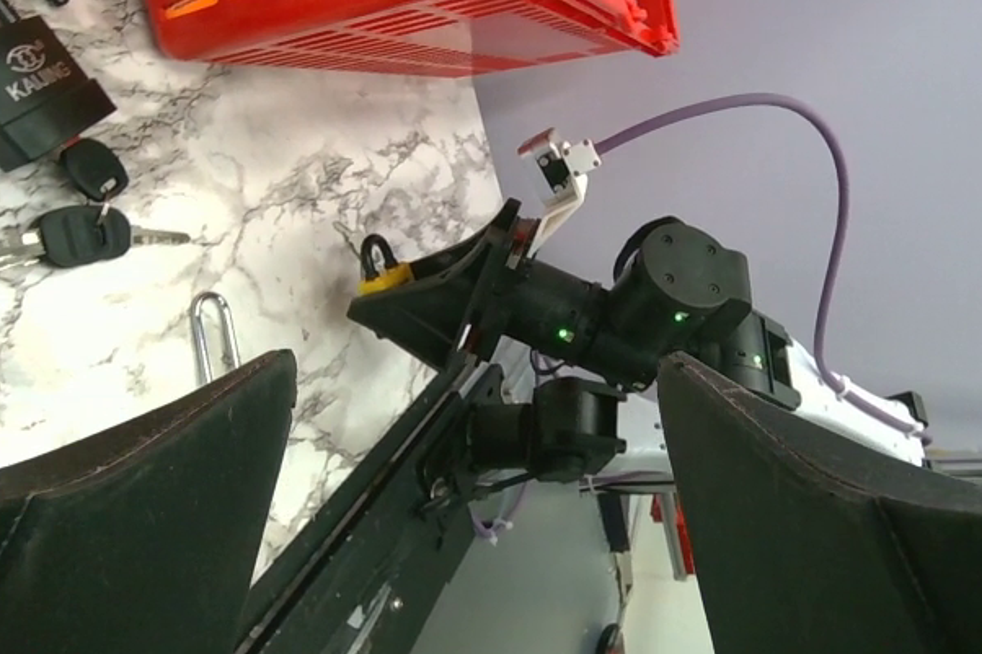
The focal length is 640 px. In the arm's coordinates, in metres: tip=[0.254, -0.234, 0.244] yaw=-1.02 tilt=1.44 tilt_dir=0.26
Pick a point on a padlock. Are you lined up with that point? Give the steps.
Padlock: at (38, 101)
Where the gripper would land, going straight down: left of the image
Gap right in the image ≈ -0.012 m, after correcting for the viewing angle (in raw pixels, the point is right of the landing spot)
Gap up in the image ≈ 0.131 m
Image right, in the arm's axes = (cos(yaw), sin(yaw)) = (cos(-1.02), sin(-1.02)) = (0.523, -0.852)
Image up, in the arm's axes = (-sin(yaw), cos(yaw)) = (0.852, 0.523)
Move = gap right * image right + gap up * image up = -0.012 * (0.523, -0.852) + 0.131 * (0.852, 0.523) = (0.105, 0.079) m
Target = tip + move = (0.254, -0.234) + (0.105, 0.079) = (0.359, -0.155) m
Distance to move = sqrt(0.105^2 + 0.079^2) = 0.131 m
Lined up (within 0.02 m)? 0.131 >= 0.02, so no
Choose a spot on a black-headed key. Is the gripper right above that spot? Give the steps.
Black-headed key: at (93, 167)
Where the gripper would land, going straight down: left of the image
Gap right in the image ≈ 0.021 m
Gap up in the image ≈ 0.120 m
Image right, in the arm's axes = (cos(yaw), sin(yaw)) = (cos(-1.02), sin(-1.02)) = (0.523, -0.852)
Image up, in the arm's axes = (-sin(yaw), cos(yaw)) = (0.852, 0.523)
Move = gap right * image right + gap up * image up = 0.021 * (0.523, -0.852) + 0.120 * (0.852, 0.523) = (0.113, 0.045) m
Target = tip + move = (0.254, -0.234) + (0.113, 0.045) = (0.367, -0.189) m
Distance to move = sqrt(0.113^2 + 0.045^2) = 0.122 m
Lined up (within 0.02 m)? 0.122 >= 0.02, so no
